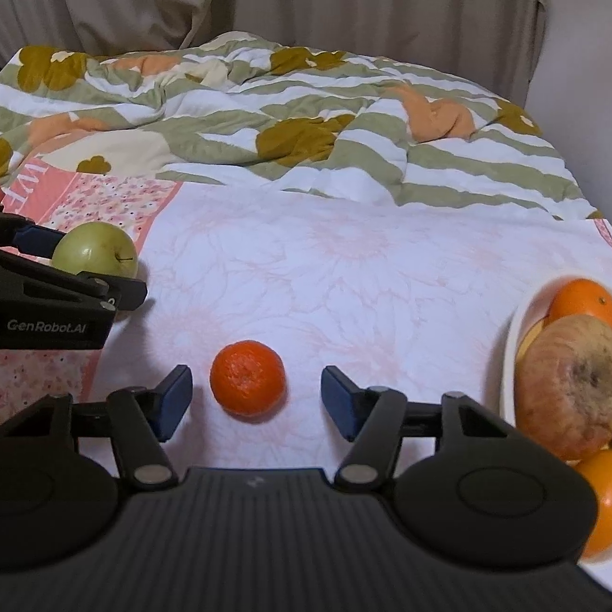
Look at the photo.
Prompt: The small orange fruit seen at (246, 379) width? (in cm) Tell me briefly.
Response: Roughly 3.5 centimeters.

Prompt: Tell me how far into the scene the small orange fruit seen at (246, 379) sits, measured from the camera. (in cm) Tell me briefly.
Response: Roughly 15.5 centimeters.

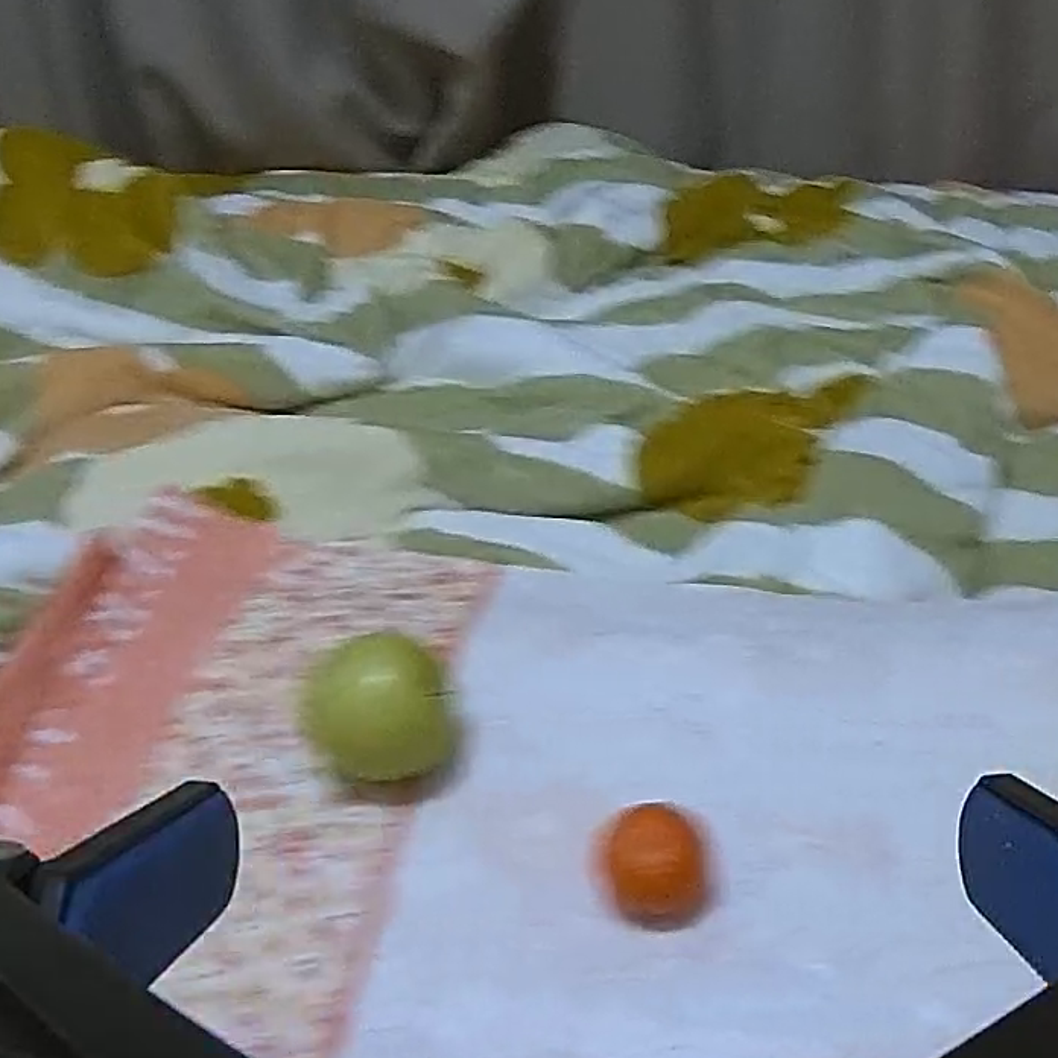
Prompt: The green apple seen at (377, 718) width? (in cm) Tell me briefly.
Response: Roughly 5.4 centimeters.

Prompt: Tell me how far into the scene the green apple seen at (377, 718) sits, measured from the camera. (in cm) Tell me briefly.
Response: Roughly 39.0 centimeters.

